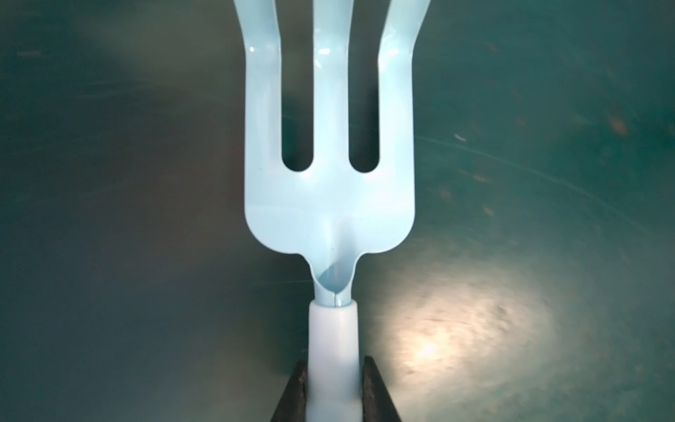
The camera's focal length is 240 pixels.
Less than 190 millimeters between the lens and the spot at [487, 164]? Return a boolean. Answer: True
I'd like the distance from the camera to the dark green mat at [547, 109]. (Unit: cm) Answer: I'd estimate 10.7 centimeters.
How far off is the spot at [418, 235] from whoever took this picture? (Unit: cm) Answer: 11.0 centimeters, roughly.
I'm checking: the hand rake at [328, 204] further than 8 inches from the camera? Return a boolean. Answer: False
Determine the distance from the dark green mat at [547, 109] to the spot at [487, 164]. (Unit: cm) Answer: ~3.5 centimeters
